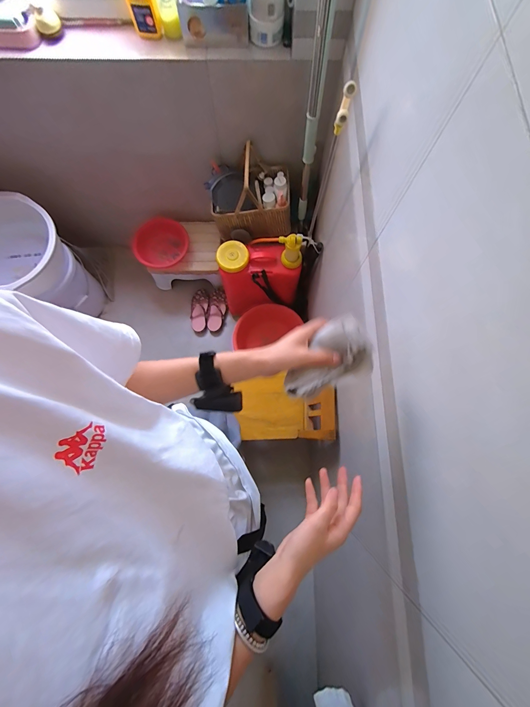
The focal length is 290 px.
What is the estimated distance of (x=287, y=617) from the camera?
3.885 feet

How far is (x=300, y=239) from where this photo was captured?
3.409ft

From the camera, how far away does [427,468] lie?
0.45 metres

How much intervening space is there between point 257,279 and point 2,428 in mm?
1086

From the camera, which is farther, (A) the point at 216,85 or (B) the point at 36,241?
(B) the point at 36,241

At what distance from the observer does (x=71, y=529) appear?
0.20 meters

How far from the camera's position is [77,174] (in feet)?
4.15

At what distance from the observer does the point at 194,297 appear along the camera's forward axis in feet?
5.01

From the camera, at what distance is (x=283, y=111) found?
1.00m

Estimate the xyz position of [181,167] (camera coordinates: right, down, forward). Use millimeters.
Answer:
(-351, -779, 1234)

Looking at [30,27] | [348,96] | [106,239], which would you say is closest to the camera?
[348,96]

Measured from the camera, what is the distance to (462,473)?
0.41 m

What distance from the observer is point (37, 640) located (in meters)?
0.17

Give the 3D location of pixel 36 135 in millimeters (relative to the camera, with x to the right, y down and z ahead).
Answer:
(-853, -812, 1097)

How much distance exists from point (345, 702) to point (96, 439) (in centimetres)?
80.9

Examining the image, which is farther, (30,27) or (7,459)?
(30,27)

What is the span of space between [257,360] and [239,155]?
3.574ft

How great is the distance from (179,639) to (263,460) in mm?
1145

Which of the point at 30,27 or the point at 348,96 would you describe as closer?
the point at 348,96

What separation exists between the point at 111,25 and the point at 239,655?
4.713ft

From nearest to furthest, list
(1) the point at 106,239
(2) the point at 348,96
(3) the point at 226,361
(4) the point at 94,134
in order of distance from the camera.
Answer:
(3) the point at 226,361 < (2) the point at 348,96 < (4) the point at 94,134 < (1) the point at 106,239

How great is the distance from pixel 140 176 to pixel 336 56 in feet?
2.87

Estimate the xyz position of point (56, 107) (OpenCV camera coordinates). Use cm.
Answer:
(-71.3, -84.1, 100.5)
